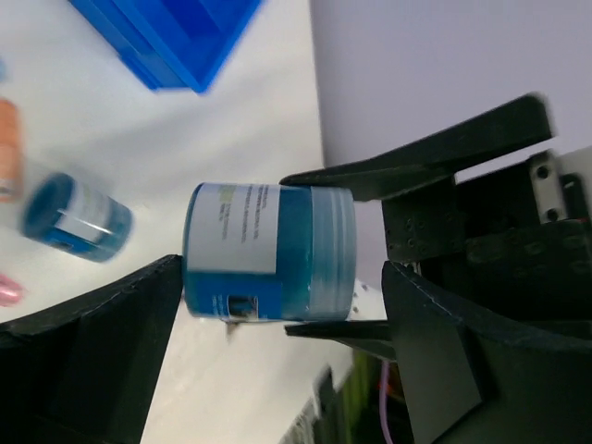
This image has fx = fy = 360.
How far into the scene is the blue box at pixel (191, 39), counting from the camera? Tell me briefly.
It's about 41.9 cm away.
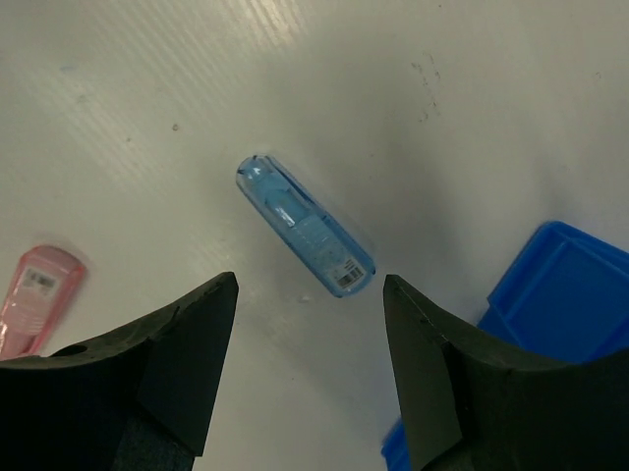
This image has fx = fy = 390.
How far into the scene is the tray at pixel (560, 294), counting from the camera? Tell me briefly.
It's about 18.3 cm away.
